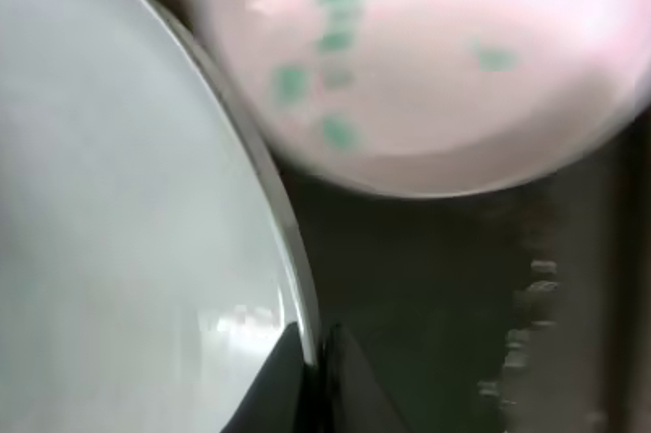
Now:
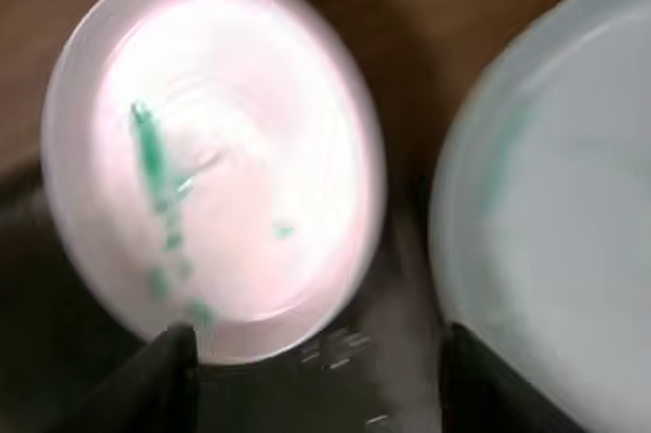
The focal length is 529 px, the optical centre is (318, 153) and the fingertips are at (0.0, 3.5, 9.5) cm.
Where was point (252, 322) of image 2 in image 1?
[408, 156]
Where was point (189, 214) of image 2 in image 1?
[371, 14]
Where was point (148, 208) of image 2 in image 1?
out of view
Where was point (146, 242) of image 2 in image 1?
[292, 35]
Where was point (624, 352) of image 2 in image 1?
out of view
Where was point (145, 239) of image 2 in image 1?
[291, 30]
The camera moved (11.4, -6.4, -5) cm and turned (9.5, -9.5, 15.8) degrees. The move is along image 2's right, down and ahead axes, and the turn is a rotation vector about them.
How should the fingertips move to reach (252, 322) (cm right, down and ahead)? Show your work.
Same point in image 1: (408, 156)
Lens distortion: small
Corrected for the turn = (408, 156) rotated by (-9.5, 9.5, -15.8) degrees = (512, 207)
Shift in x = 512 - 252 = 260 px
Pixels from centre = 512 - 318 = 194 px
Depth = (focal length * move right - pixels from centre * move ahead) / shift = (529 * 11.4 - 194 * (-5)) / 260 = (6030.6 - (-970)) / 260 = 7000.6 / 260 = 26.9 cm
Right of the camera = (x - centre x) * depth / focal length = (252 - 318) * 26.9 / 529 = -3.4 cm
Down from the camera = (y - centre y) * depth / focal length = (322 - 153) * 26.9 / 529 = 8.6 cm
From the fingertips = (right, down, depth) - fingertips = (-3.4, 8.6, 26.9) - (0.0, 3.5, 9.5) = (-3.4, 5.1, 17.4) cm
Between the fingers? no
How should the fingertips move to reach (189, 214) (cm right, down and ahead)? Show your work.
Same point in image 1: (371, 14)
Lens distortion: small
Corrected for the turn = (371, 14) rotated by (-9.5, 9.5, -15.8) degrees = (430, 80)
Shift in x = 430 - 189 = 241 px
Pixels from centre = 430 - 318 = 112 px
Depth = (focal length * move right - pixels from centre * move ahead) / shift = (529 * 11.4 - 112 * (-5)) / 241 = (6030.6 - (-560)) / 241 = 6590.6 / 241 = 27.3 cm
Right of the camera = (x - centre x) * depth / focal length = (189 - 318) * 27.3 / 529 = -6.7 cm
Down from the camera = (y - centre y) * depth / focal length = (214 - 153) * 27.3 / 529 = 3.1 cm
From the fingertips = (right, down, depth) - fingertips = (-6.7, 3.1, 27.3) - (0.0, 3.5, 9.5) = (-6.7, -0.4, 17.8) cm
Between the fingers? no
